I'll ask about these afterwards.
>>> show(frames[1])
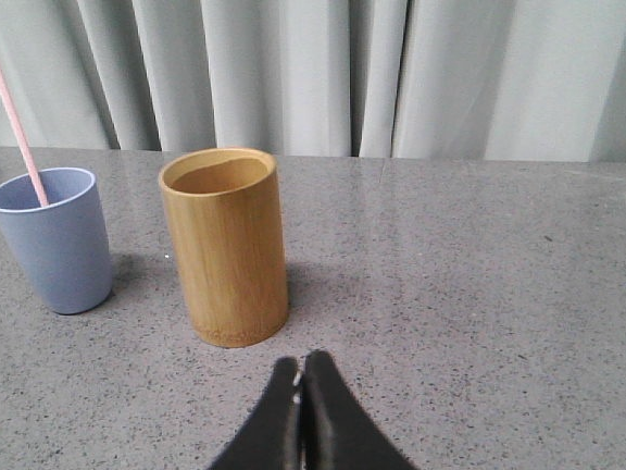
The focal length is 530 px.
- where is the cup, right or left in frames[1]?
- left
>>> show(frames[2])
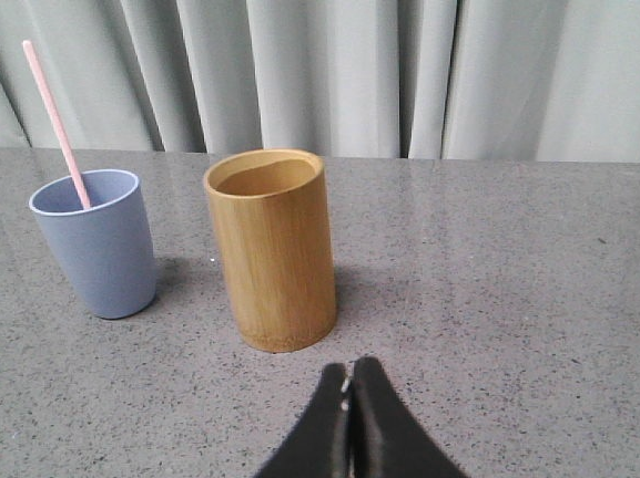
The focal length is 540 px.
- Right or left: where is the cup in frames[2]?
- left
